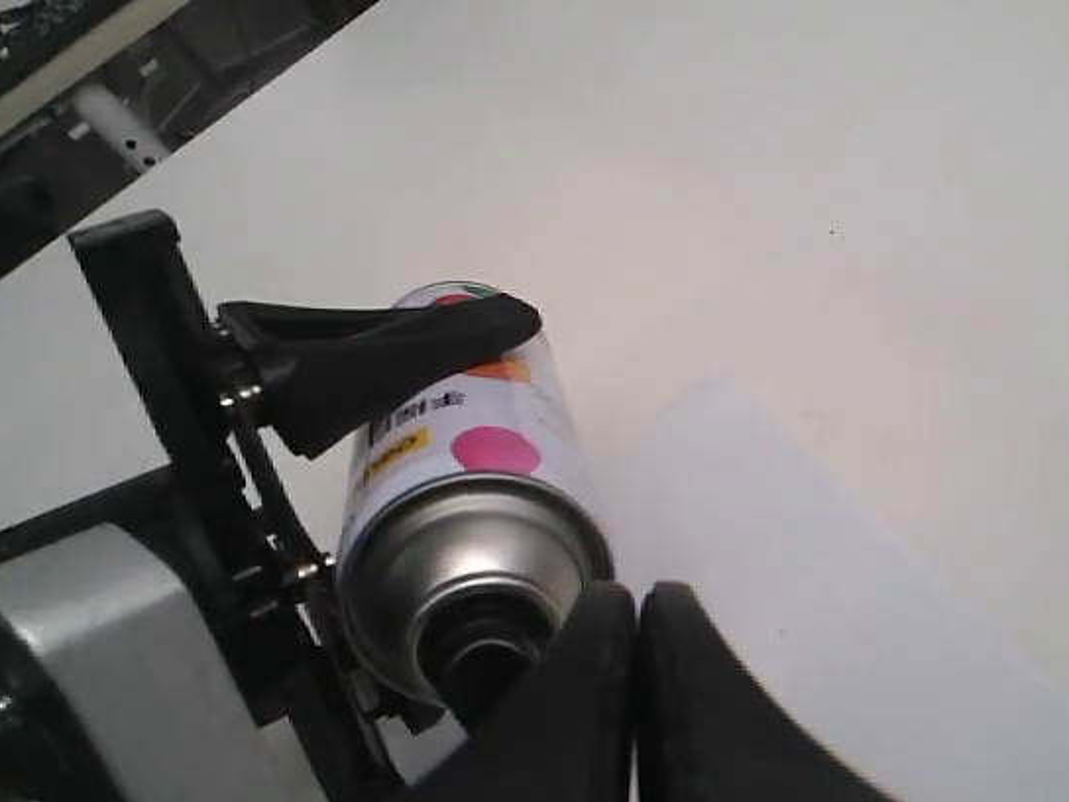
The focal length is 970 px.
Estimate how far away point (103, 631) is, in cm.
15.4
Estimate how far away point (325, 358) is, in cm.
23.0
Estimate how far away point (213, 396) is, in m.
0.225
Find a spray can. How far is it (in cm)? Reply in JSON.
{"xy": [470, 551], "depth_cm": 20.0}
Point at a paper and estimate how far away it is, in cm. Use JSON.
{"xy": [849, 630], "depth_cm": 33.6}
